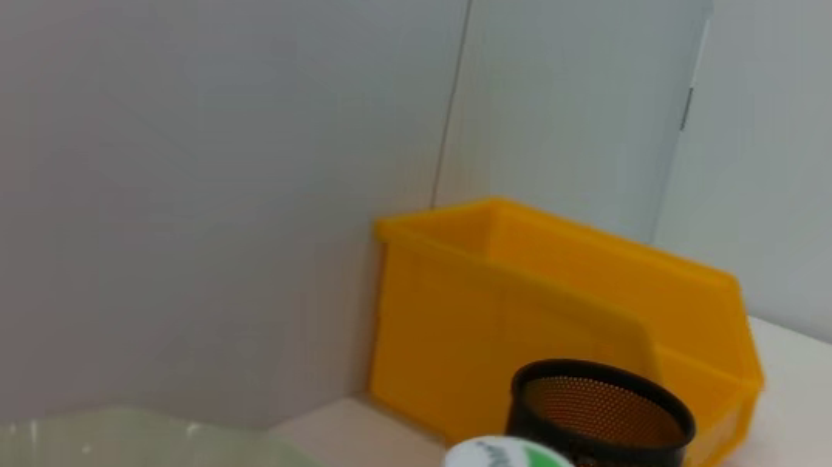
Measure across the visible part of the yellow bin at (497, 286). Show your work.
Physical size ≈ 23.7 cm
Edge pixels: (381, 298), (759, 390)
Size in pixels = √((759 - 381)² + (390 - 298)²) = 389 px
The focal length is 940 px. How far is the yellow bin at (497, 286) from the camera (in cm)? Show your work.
Distance from the camera = focal length · physical size / size in pixels = 940 · 23.7 / 389 = 57.3 cm
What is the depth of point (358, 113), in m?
0.538
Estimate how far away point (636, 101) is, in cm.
84.4
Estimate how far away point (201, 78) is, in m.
0.441
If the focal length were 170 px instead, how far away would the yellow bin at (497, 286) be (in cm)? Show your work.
Distance from the camera = focal length · physical size / size in pixels = 170 · 23.7 / 389 = 10.4 cm
